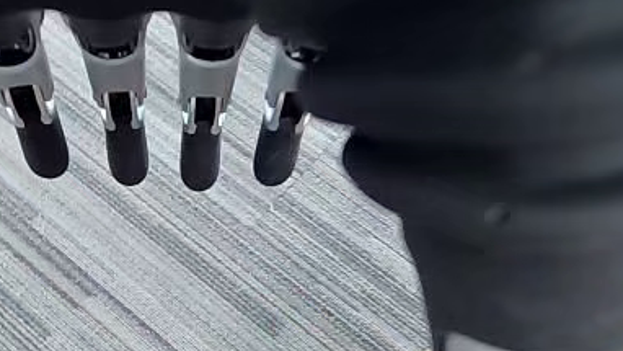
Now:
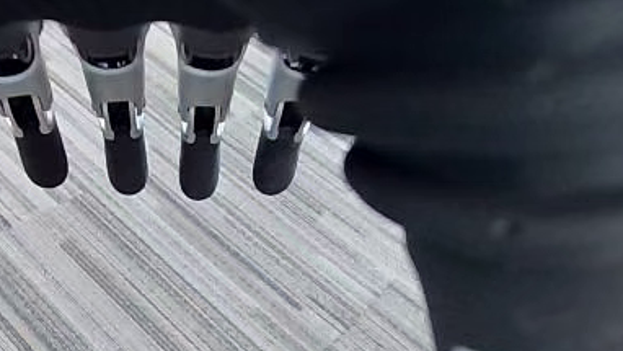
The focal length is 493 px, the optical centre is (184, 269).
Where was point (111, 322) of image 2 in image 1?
[60, 187]
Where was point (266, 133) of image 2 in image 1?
on the gripper
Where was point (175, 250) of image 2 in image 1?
hidden
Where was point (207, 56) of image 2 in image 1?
on the gripper
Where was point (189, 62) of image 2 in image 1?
on the gripper
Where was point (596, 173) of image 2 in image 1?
on the gripper
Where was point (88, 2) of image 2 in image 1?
on the gripper
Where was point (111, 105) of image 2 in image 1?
on the gripper
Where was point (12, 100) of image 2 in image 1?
on the gripper
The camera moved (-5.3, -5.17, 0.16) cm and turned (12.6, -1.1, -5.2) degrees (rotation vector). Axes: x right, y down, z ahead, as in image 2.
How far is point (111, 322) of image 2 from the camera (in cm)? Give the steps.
Match in image 1: (60, 187)
Lens distortion: small
Corrected for the turn = (60, 187) rotated by (-12.6, 1.1, 5.2) degrees = (75, 286)
Disparity in x = 75 - 111 = -36 px
Pixels from centre = 75 - 184 = -109 px
Depth = (focal length * move right - pixels from centre * move ahead) / disparity = (493 * (-5.3) - (-109) * 0.16) / (-36) = (-2612.9 - (-17.44)) / (-36) = -2595.46 / (-36) = 72.1 cm
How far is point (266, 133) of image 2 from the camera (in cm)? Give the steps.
Match in image 1: it moves with the camera, so can't triangulate
Depth by eye: about 13.0 cm
